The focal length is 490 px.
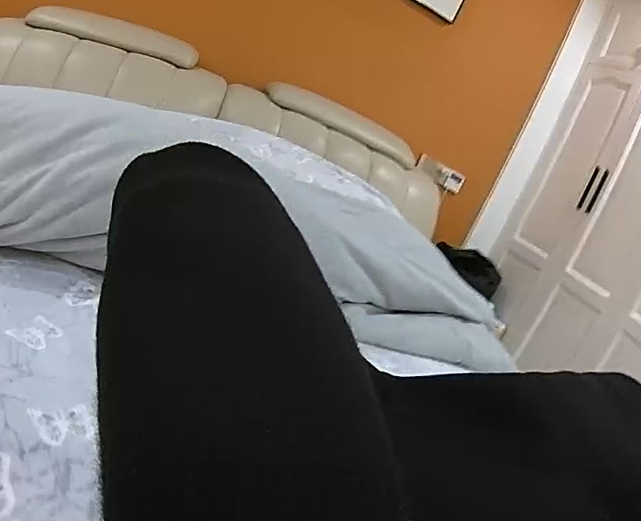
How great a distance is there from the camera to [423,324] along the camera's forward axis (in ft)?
3.718

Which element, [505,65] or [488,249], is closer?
[505,65]

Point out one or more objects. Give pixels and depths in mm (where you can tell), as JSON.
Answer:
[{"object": "headboard", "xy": [130, 60], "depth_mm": 1493}, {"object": "black pants", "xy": [242, 452]}, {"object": "grey duvet", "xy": [34, 180], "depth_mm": 643}]

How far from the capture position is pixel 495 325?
1421 millimetres

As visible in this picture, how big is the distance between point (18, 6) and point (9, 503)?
6.214ft

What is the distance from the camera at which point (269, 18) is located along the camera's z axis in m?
1.765

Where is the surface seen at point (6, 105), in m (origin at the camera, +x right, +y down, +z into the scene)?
(-0.473, -0.269, 0.637)

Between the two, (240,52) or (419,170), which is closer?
(240,52)

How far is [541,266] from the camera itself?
6.857 ft

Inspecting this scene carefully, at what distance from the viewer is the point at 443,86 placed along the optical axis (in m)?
2.057

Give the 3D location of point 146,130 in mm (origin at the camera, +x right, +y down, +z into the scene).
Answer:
(-269, -217, 742)

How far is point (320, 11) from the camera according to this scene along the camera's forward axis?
1.814 meters

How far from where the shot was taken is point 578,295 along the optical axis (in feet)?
6.026

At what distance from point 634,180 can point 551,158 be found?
1.771ft

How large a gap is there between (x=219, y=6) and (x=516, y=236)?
167.4 cm

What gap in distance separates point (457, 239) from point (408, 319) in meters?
1.343

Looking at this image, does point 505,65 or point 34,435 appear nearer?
point 34,435

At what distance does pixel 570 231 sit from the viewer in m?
1.986
